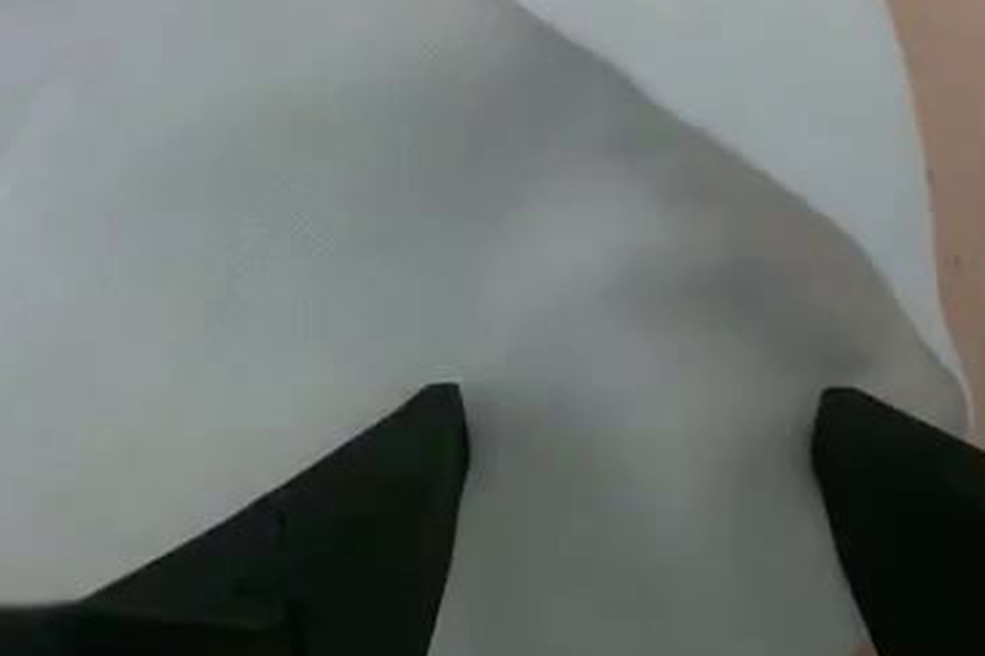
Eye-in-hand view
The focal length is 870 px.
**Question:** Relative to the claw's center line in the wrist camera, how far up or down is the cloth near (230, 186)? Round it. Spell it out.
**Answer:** three centimetres up

